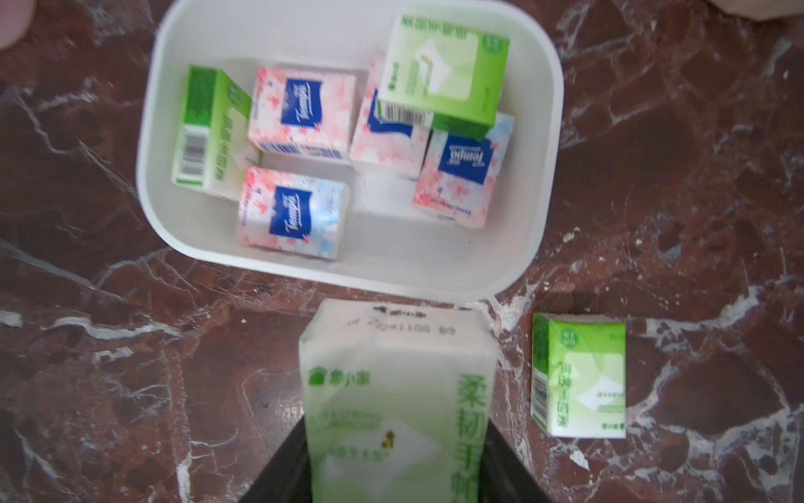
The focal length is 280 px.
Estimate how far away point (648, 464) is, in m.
0.215
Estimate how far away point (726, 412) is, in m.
0.212
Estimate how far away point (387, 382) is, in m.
0.071
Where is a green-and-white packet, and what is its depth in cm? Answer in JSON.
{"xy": [398, 369], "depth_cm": 7.1}
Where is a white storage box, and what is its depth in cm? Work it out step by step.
Position in the image: (148, 153)
Opposite edges: (143, 107), (555, 162)
Size in the image = √((555 - 143)² + (162 - 107)²) = 416 px
True size ≈ 24.9 cm
Distance from the camera = focal length · true size / size in the image = 280 · 24.9 / 416 = 16.8 cm
